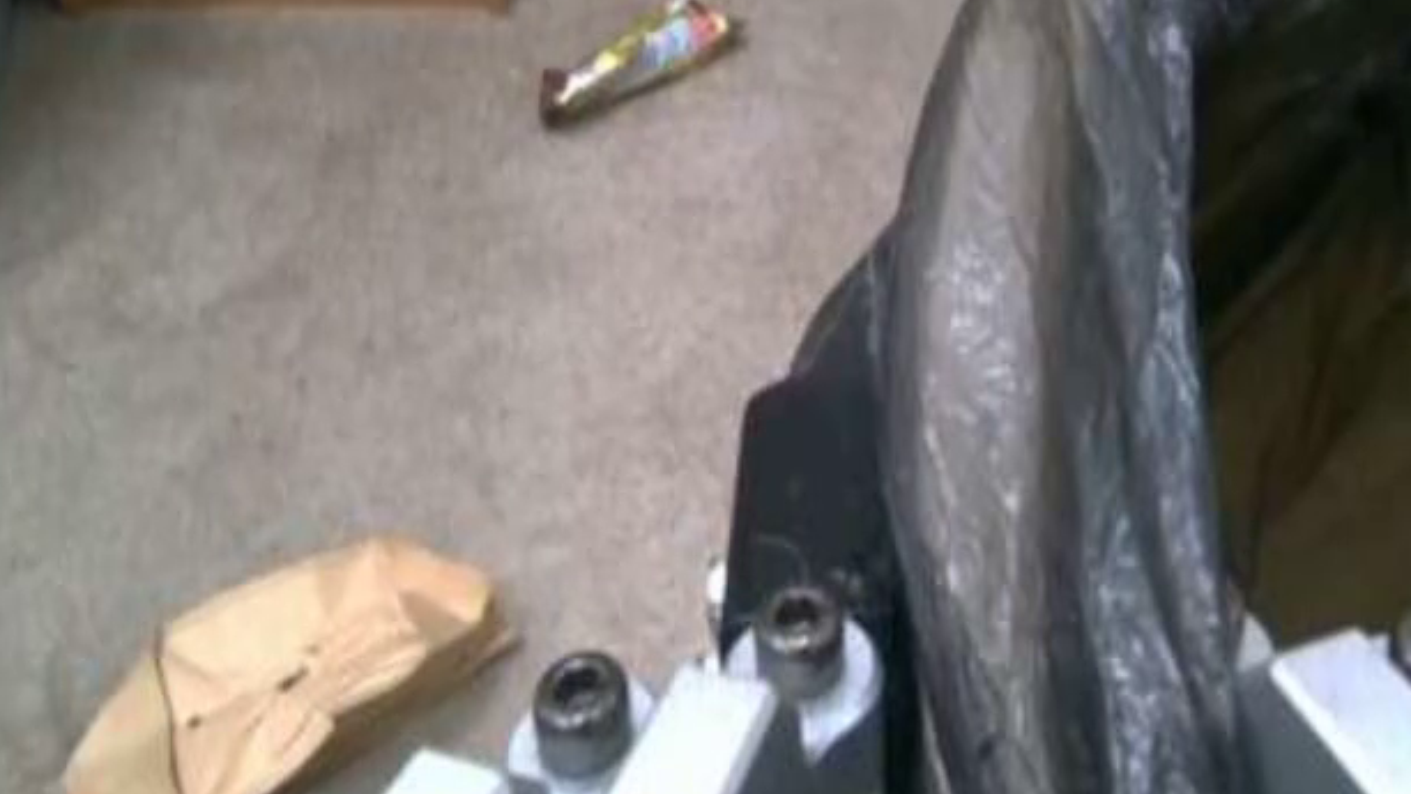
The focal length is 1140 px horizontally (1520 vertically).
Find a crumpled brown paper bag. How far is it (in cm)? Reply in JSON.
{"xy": [277, 682], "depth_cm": 52.5}
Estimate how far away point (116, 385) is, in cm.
69.0
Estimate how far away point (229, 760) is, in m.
0.505
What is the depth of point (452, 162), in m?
0.873
